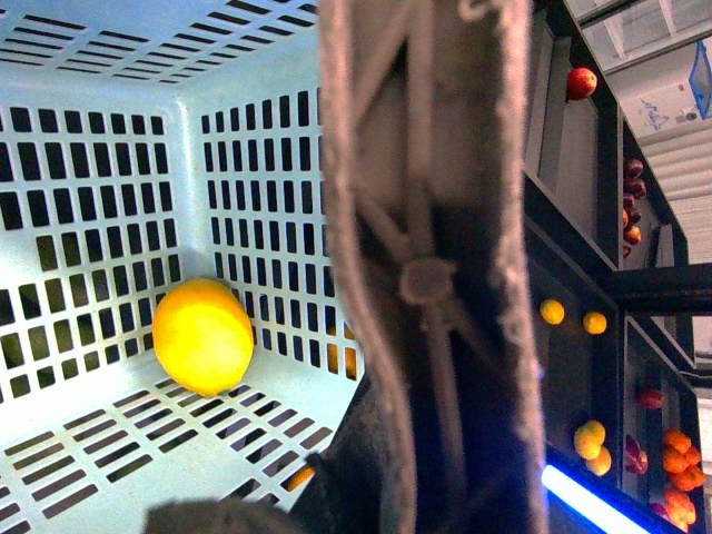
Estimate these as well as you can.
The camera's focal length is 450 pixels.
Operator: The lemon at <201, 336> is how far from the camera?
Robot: That's 29.1 cm.
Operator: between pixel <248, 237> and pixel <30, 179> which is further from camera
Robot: Pixel <248, 237> is further.
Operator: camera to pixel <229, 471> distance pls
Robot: It's 24.2 cm away.
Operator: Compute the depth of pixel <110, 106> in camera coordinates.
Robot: Somewhere near 28.5 cm.
